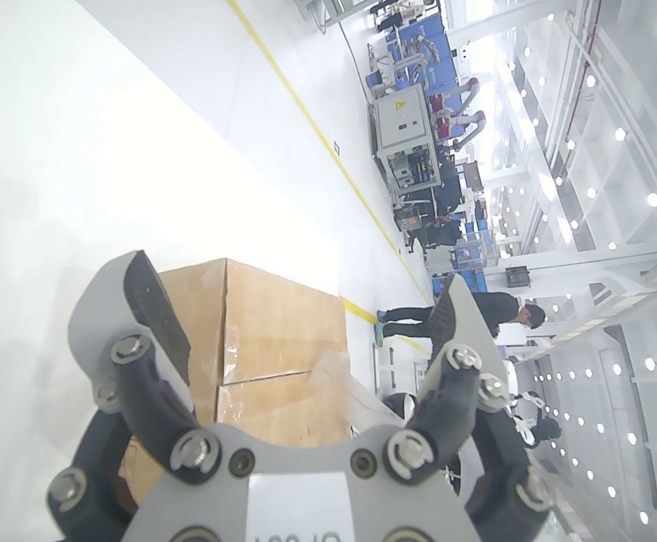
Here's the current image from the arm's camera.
The raised tape at (x=333, y=369) is at a depth of 0.462 m.
When the box at (x=279, y=334) and point (x=119, y=440) are compared by camera distance, the farther is the box at (x=279, y=334).
Point (x=119, y=440) and the raised tape at (x=333, y=369) sit about 0.408 m from each other.
Point (x=546, y=122) lies at roughly 6.057 m from the camera.
The camera depth at point (x=173, y=262) is 0.412 m.
The distance of point (x=546, y=122) from point (x=98, y=317) is about 8.237 m.
